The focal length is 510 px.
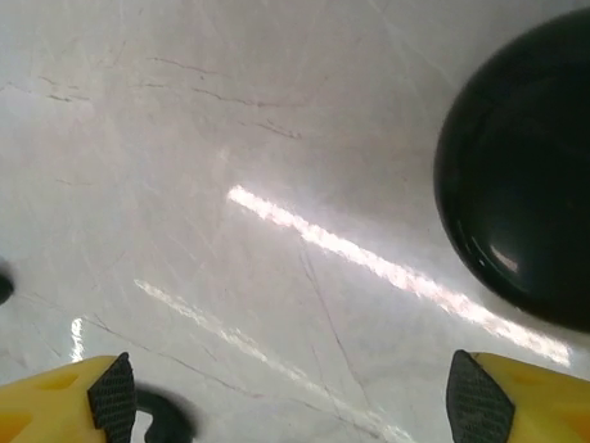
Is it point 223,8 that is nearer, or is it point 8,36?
point 223,8

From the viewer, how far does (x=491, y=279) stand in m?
0.083

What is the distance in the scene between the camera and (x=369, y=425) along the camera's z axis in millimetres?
134

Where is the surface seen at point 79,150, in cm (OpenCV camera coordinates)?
(-6.3, -2.1, 14.6)

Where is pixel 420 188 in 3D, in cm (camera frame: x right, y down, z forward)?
(2.5, -0.7, 10.1)

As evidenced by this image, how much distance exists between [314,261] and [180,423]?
0.086 metres

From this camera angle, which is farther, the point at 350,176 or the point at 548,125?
the point at 350,176

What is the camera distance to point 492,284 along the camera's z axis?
0.272ft

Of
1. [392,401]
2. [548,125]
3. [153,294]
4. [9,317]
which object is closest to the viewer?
[548,125]

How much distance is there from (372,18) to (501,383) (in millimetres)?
66

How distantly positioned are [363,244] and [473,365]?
0.037 metres

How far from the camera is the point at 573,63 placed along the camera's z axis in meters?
0.067

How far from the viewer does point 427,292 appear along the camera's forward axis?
0.110 meters

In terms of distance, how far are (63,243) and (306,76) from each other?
0.359 ft

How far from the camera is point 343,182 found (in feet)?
0.357

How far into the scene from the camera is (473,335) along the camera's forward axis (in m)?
0.109

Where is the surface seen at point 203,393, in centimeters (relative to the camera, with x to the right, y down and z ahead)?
(-2.9, 5.4, 16.3)

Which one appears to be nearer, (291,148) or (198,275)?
(291,148)

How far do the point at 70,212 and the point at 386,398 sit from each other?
110 mm

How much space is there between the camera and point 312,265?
12.2cm

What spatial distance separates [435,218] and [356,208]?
0.055 feet

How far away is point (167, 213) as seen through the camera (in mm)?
138

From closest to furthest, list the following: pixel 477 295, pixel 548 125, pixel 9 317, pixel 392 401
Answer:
1. pixel 548 125
2. pixel 477 295
3. pixel 392 401
4. pixel 9 317
